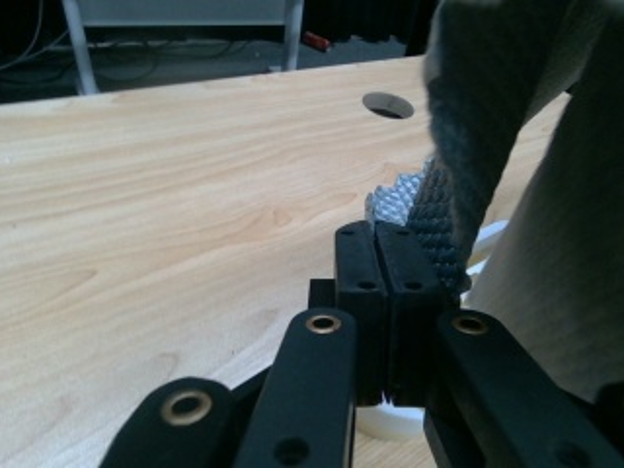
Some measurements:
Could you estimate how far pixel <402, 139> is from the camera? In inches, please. 13.8 in
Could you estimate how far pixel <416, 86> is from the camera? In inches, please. 17.0 in
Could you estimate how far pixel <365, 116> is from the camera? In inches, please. 14.5 in
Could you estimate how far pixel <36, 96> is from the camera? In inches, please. 55.5 in
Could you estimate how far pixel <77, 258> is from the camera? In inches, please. 8.6 in
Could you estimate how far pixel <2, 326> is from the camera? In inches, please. 7.4 in
